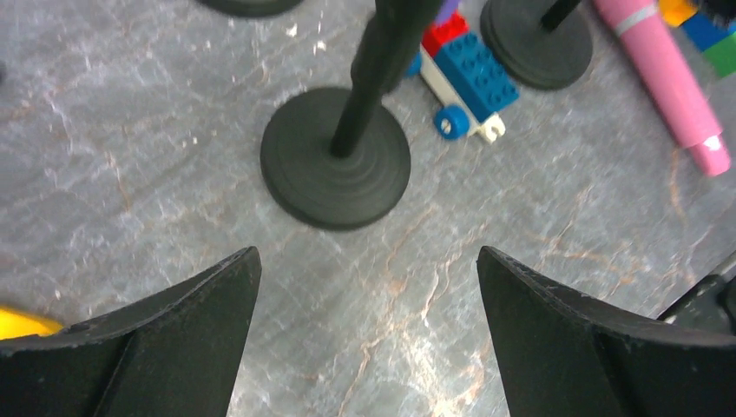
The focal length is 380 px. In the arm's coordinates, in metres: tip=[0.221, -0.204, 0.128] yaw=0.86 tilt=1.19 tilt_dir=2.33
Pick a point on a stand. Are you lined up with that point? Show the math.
Stand: at (535, 32)
Spot straight below the gripper: (329, 285)
Error right in the picture: about 0.180 m
Error up in the picture: about 0.229 m
Picture right, in the arm's axes = (cos(yaw), sin(yaw)) = (cos(0.86), sin(0.86)) = (0.652, 0.758)
Picture up, in the arm's axes = (-sin(yaw), cos(yaw)) = (-0.758, 0.652)
Move = error right * picture right + error up * picture up = 0.180 * (0.652, 0.758) + 0.229 * (-0.758, 0.652) = (-0.056, 0.286) m
Goal = tip + move = (0.221, -0.204) + (-0.056, 0.286) = (0.165, 0.082) m
Distance to move = sqrt((-0.056)^2 + 0.286^2) = 0.291 m
Lined up (within 0.02 m)? 0.291 >= 0.02, so no
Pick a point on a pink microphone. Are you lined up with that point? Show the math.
Pink microphone: at (632, 17)
Spot straight below the gripper: (329, 285)
Error right in the picture: about 0.285 m
Error up in the picture: about 0.259 m
Picture right, in the arm's axes = (cos(yaw), sin(yaw)) = (cos(0.86), sin(0.86)) = (0.652, 0.758)
Picture up, in the arm's axes = (-sin(yaw), cos(yaw)) = (-0.758, 0.652)
Move = error right * picture right + error up * picture up = 0.285 * (0.652, 0.758) + 0.259 * (-0.758, 0.652) = (-0.011, 0.385) m
Goal = tip + move = (0.221, -0.204) + (-0.011, 0.385) = (0.210, 0.181) m
Distance to move = sqrt((-0.011)^2 + 0.385^2) = 0.385 m
Lined up (within 0.02 m)? 0.385 >= 0.02, so no
